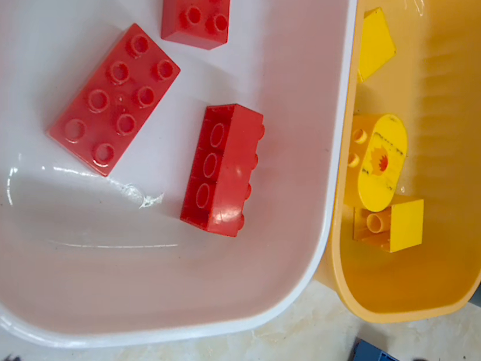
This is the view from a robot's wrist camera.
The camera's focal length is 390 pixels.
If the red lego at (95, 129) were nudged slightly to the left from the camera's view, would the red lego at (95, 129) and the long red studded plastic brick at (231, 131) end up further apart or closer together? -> further apart
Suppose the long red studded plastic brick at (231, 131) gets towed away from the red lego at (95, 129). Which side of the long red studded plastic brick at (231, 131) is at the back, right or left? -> left
